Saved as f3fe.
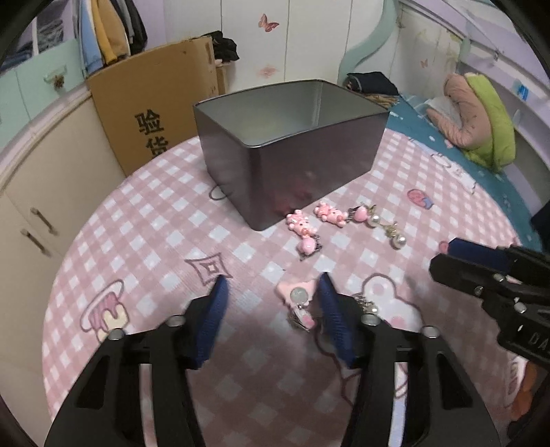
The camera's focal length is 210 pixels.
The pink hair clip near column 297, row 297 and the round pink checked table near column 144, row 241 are 122 mm apart.
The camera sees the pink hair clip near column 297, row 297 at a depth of 122 mm.
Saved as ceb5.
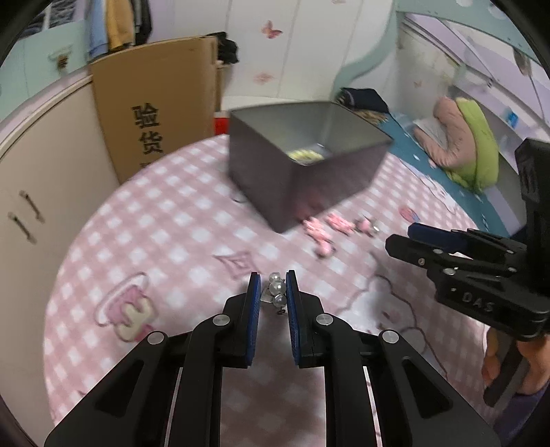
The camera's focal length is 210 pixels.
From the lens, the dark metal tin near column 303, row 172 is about 124 mm away.
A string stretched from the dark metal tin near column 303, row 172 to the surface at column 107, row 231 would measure 169 mm.
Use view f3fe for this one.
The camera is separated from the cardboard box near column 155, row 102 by 563 mm.
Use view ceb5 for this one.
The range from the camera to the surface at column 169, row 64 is 465 mm.
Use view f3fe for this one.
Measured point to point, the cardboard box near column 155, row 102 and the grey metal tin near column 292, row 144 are 732 mm apart.
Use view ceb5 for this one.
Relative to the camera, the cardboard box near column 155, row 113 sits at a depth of 601 mm.
